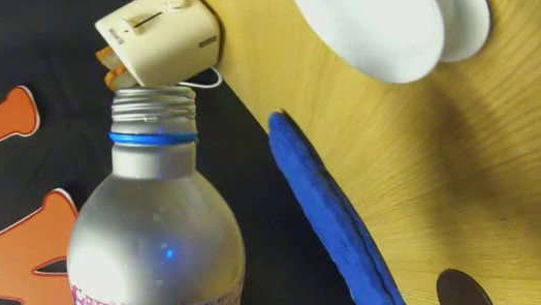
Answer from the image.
the depth at pixel x=294, y=75, in metres?
Answer: 0.371
the depth at pixel x=116, y=187, in metres?
Answer: 0.086
the depth at pixel x=55, y=11, in metres?
Answer: 0.492
